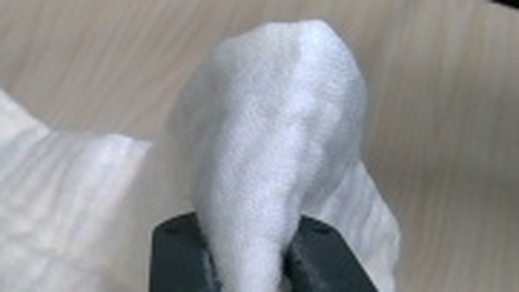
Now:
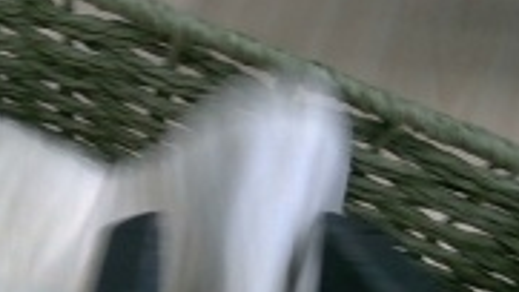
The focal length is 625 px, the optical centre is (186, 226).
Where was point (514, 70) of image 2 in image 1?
[460, 279]
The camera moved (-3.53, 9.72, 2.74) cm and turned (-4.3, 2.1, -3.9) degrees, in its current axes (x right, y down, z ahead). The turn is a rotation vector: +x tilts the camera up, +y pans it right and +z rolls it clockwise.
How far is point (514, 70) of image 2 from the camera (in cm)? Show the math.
Same point in image 1: (460, 279)
Lens distortion: small
Without the rotation = (460, 279) rotated by (4.3, -2.1, 3.9) degrees = (429, 249)
Parallax in y = 249 - 70 = 179 px
Pixels from centre = 249 - 226 = 23 px
Depth = (focal length * move down - pixels from centre * move ahead) / parallax = (625 * 9.72 - 23 * 2.74) / 179 = (6075 - 63.02) / 179 = 6011.98 / 179 = 33.6 cm
